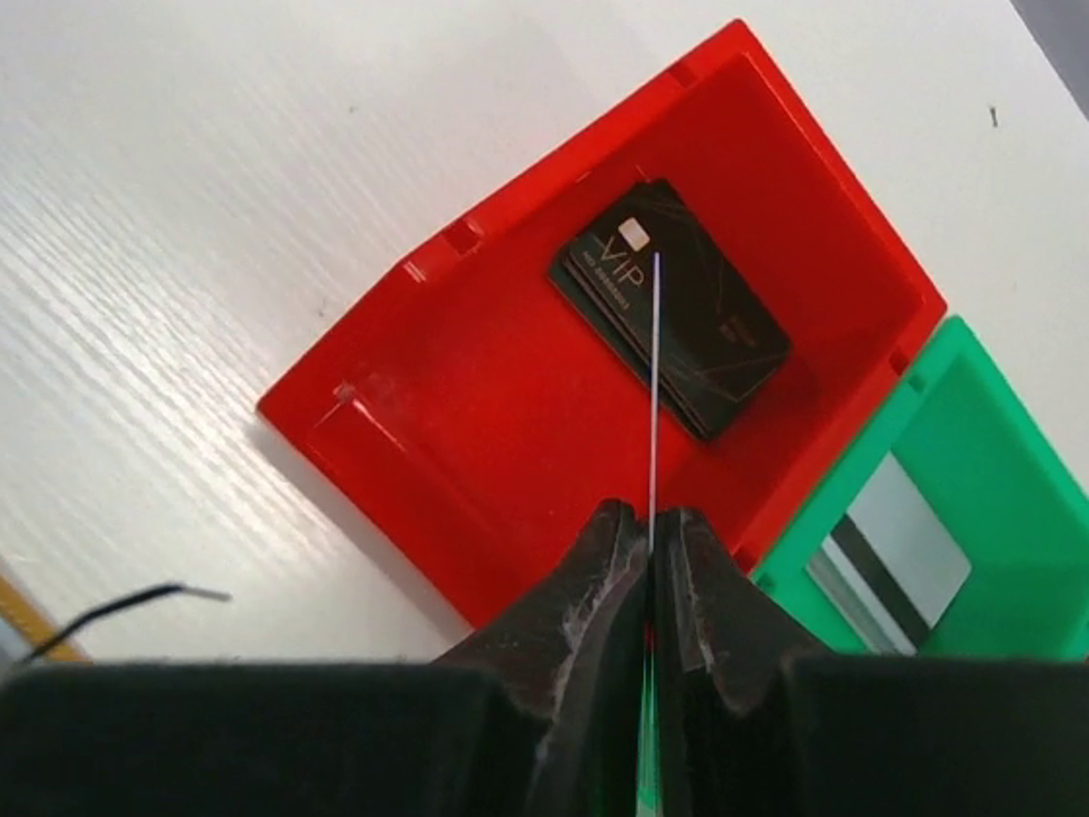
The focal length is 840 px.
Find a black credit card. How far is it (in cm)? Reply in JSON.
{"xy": [722, 349], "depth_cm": 31.7}
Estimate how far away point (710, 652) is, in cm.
7.6
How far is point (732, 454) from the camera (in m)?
0.286
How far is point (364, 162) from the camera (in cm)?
27.3
